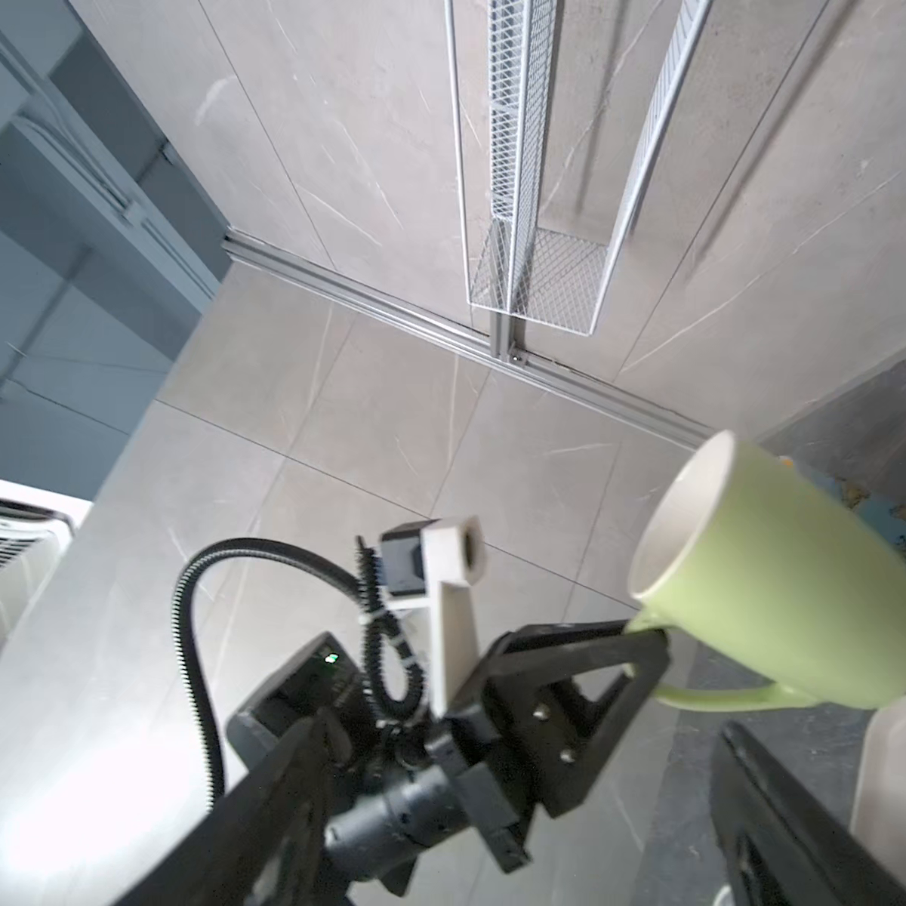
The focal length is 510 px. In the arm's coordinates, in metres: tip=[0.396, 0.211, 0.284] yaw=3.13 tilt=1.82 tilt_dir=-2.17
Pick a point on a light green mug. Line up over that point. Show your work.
Light green mug: pixel (790, 581)
Going straight down, the gripper lands: right of the image
Gap right in the image ~ 0.063 m (measured in the arm's xy plane; from this camera angle, the point appears left of the landing spot)
Gap up in the image ~ 0.097 m
Image right, in the arm's axes = (cos(yaw), sin(yaw)) = (cos(3.13), sin(3.13)) = (-1.000, 0.012)
Image up, in the arm's axes = (-sin(yaw), cos(yaw)) = (-0.012, -1.000)
Move = gap right * image right + gap up * image up = 0.063 * (-1.000, 0.012) + 0.097 * (-0.012, -1.000) = (-0.064, -0.096) m
Target = tip + move = (0.396, 0.211) + (-0.064, -0.096) = (0.332, 0.115) m
Length of the move = sqrt((-0.064)**2 + (-0.096)**2) = 0.115 m
Lined up before the move (within 0.02 m)? 0.115 >= 0.02, so no
